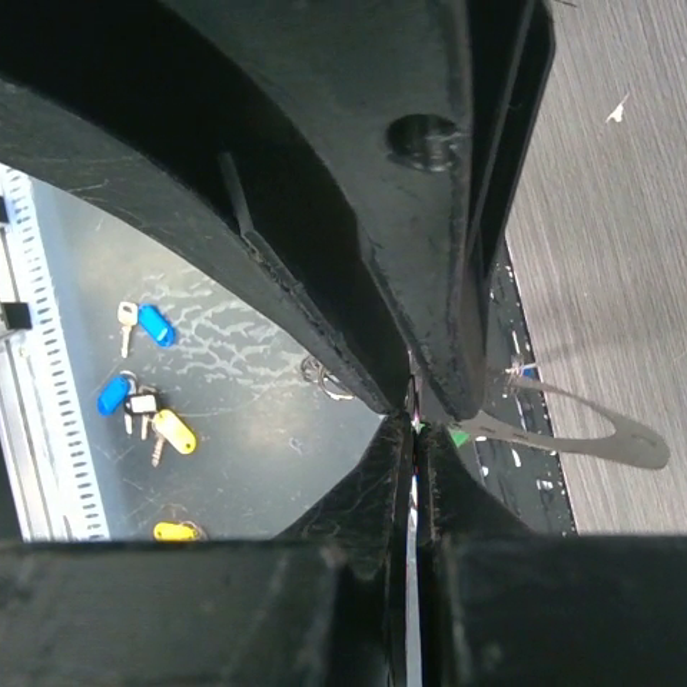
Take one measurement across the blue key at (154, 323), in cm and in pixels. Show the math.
True size: about 5.0 cm
Endpoints: (138, 307), (174, 343)
Size in pixels = sqrt((174 - 138)^2 + (343 - 307)^2) = 51 px
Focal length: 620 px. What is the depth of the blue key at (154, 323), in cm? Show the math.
Distance = focal length * true size / size in pixels = 620 * 5.0 / 51 = 60.8 cm
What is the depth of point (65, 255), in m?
0.619
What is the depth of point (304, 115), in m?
0.062
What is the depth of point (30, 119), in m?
0.061
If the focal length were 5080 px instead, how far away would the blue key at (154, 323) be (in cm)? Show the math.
Distance = focal length * true size / size in pixels = 5080 * 5.0 / 51 = 498.0 cm
